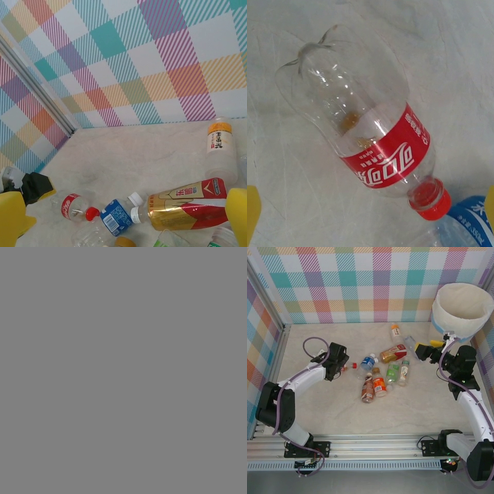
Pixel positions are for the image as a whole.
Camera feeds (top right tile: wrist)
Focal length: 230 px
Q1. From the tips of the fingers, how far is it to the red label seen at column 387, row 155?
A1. 4.4 centimeters

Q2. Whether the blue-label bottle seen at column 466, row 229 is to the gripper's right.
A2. Yes

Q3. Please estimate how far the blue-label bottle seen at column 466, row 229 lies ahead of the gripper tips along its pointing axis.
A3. 5.5 centimeters

